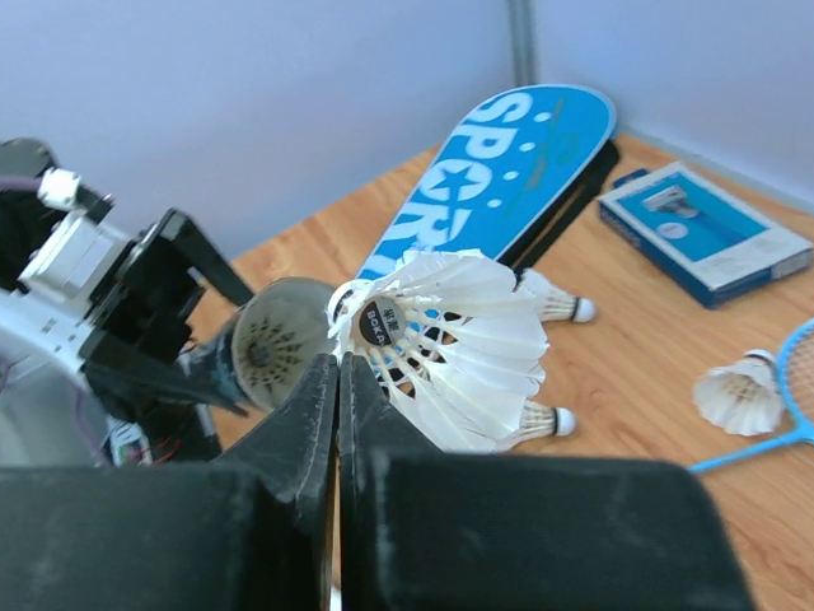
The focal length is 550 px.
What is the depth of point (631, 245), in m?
0.652
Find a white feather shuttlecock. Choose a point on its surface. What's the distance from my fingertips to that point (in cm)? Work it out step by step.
Where the fingertips would meet: at (317, 368), depth ≈ 14.9 cm
White feather shuttlecock: at (735, 391), depth ≈ 47.8 cm
Ahead = object depth - fingertip depth = 47.8 - 14.9 = 32.9 cm
Right of the fingertips ≈ 35.6 cm
Down from the fingertips ≈ 6.1 cm
Distance = sqrt(ahead^2 + right^2 + down^2) = sqrt(32.9^2 + 35.6^2 + 6.1^2) = 48.9 cm
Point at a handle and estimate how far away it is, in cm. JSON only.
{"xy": [795, 435], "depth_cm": 45.4}
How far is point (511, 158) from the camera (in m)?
0.810
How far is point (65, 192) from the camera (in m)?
0.306
